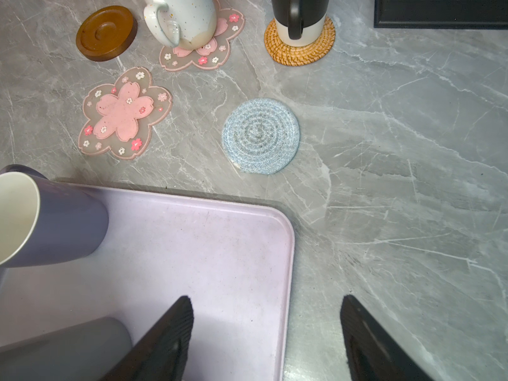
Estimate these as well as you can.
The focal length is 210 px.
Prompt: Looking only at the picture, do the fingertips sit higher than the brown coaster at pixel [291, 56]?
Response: no

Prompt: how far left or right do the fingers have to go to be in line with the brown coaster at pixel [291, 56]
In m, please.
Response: 0.041 meters to the right

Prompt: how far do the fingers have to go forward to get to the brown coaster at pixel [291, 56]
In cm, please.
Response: 30.1 centimeters

